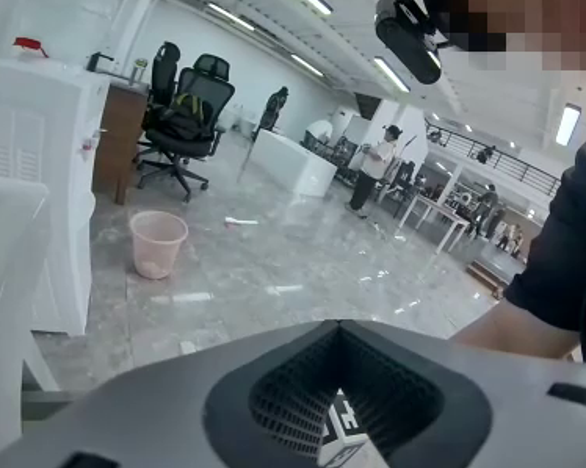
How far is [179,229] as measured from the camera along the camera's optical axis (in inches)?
46.76

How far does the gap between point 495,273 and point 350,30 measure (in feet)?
17.118

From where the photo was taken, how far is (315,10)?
121.58 inches

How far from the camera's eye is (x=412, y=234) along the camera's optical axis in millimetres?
4436

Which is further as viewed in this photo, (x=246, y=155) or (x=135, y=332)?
(x=246, y=155)

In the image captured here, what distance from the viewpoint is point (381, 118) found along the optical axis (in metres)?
4.858

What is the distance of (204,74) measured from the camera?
187.5cm

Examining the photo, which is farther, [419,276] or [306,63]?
[306,63]

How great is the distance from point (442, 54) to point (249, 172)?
3.459 meters

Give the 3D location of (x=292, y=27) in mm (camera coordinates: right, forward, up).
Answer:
(-200, 4145, 4590)

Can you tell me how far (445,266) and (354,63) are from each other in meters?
4.803

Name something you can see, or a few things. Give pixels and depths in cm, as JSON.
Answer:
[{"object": "pink bin", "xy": [157, 243], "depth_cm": 99.3}]

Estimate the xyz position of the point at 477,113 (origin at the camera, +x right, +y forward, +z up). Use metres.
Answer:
(3.748, 3.536, 2.477)

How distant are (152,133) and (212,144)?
0.530 metres

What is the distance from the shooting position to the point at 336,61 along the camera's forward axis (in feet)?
16.432

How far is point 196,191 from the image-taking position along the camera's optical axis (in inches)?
84.15

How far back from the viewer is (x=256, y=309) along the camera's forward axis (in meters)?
1.265

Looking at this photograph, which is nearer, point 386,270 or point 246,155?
point 386,270
